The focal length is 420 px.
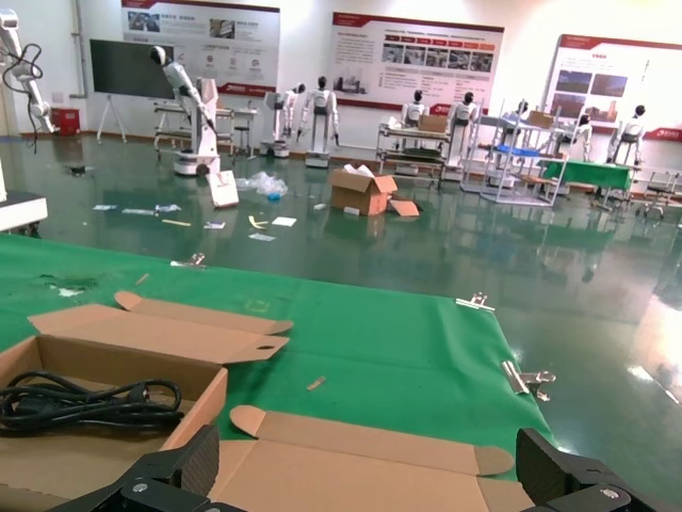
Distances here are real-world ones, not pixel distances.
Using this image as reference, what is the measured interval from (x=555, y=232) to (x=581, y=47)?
2629 mm

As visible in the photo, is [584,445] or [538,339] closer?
[584,445]

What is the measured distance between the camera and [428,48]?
4734mm

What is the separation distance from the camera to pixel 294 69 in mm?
4992

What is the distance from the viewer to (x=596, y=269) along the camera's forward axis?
7.770ft

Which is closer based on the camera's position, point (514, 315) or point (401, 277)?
point (514, 315)

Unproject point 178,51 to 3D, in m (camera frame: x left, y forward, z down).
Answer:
(1.981, 4.975, -2.487)

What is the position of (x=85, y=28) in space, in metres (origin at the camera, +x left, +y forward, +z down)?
(3.080, 4.935, -2.755)

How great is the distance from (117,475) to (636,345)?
1.703 meters

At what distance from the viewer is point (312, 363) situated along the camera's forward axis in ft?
1.948

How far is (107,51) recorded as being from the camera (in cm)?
487.7

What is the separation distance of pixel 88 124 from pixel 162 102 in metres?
1.041

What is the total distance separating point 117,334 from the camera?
1.765 ft

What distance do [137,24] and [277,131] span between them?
206.6cm

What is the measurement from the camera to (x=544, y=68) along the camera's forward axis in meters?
4.569

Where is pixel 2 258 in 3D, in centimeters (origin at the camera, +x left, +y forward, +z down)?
(67.5, 81.8, 0.0)

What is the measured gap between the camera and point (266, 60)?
16.172 ft

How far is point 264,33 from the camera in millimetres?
4849

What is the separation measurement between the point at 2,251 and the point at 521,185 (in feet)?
15.141

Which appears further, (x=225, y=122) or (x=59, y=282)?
(x=225, y=122)

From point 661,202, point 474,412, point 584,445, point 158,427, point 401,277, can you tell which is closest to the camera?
point 158,427

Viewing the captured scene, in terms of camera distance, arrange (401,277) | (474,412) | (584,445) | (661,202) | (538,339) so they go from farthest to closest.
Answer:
(661,202) → (401,277) → (538,339) → (584,445) → (474,412)

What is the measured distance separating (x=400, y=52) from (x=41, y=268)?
4.822 m
